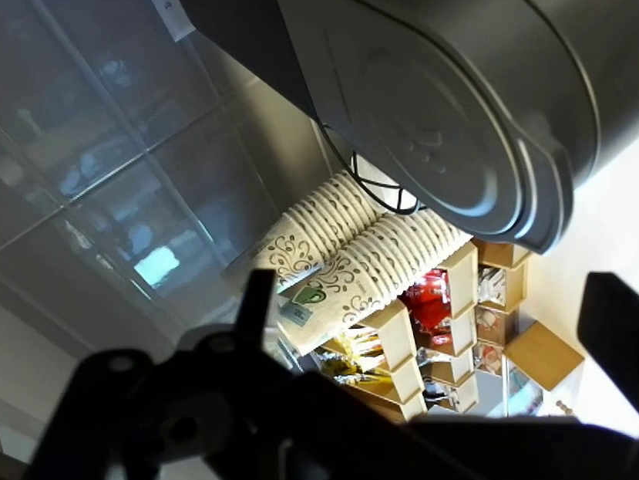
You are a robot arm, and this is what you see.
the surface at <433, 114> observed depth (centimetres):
22.6
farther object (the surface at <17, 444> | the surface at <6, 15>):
surface at <6, 15>
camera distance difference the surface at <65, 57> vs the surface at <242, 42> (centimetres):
15.8
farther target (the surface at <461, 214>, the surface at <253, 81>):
surface at <253, 81>
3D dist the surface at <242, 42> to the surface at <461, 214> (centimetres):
20.5
